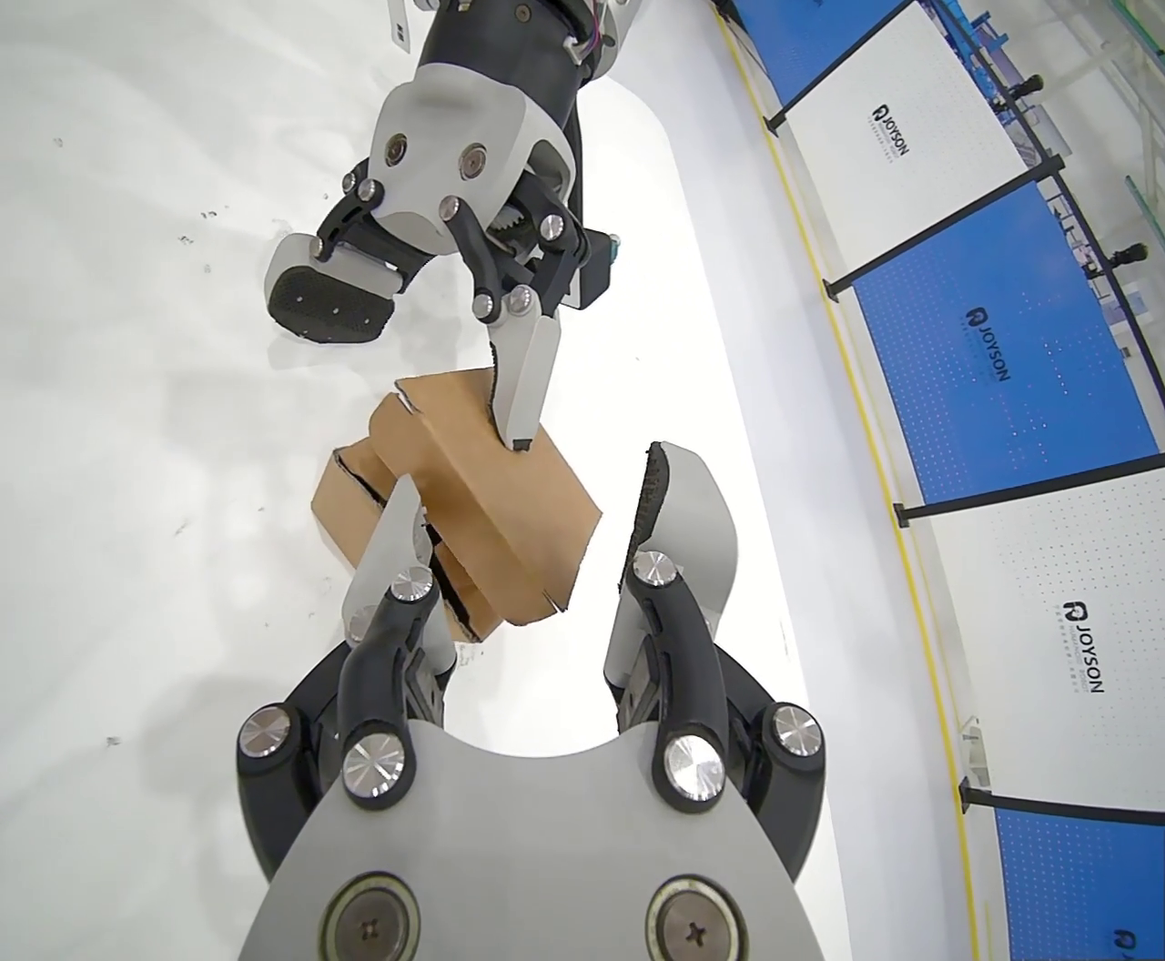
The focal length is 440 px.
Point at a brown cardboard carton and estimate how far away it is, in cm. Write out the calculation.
Pixel: (520, 521)
Edges: (411, 378), (572, 590)
Apparent size = sqrt((572 - 411)^2 + (590 - 378)^2) = 266 px
Actual size: about 8.5 cm
Distance from the camera = focal length * actual size / apparent size = 440 * 8.5 / 266 = 14.1 cm
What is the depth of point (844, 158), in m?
2.331
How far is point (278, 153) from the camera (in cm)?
25.1
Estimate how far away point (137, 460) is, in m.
0.180
